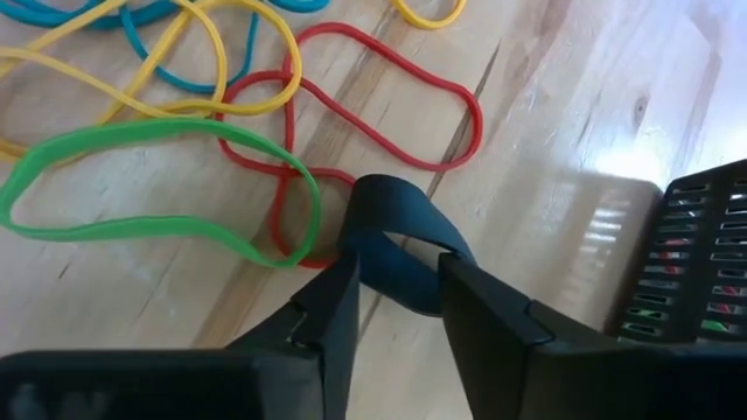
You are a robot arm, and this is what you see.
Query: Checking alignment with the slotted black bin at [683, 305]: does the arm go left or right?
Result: Right
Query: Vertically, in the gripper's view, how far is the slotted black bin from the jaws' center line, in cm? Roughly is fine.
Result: Down: 3 cm
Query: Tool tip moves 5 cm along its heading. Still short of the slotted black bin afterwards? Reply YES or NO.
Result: NO
